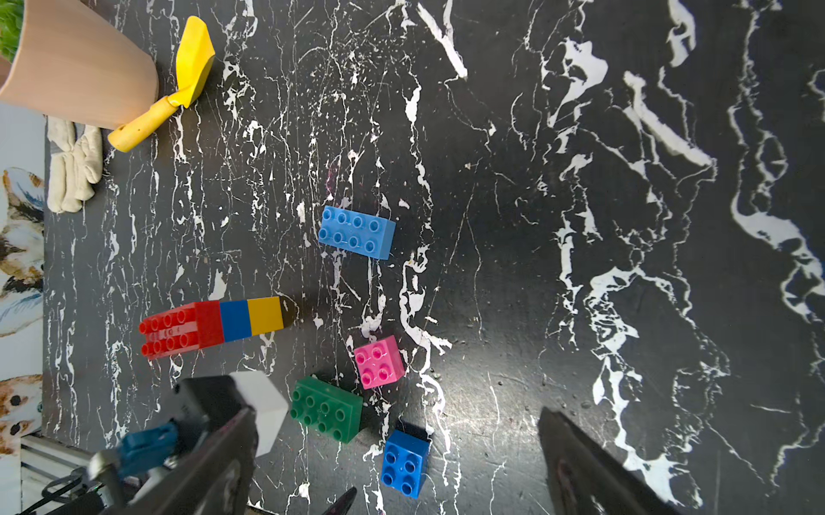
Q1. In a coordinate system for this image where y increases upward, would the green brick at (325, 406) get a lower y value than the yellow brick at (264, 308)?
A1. Yes.

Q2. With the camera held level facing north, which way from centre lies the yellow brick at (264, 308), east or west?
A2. West.

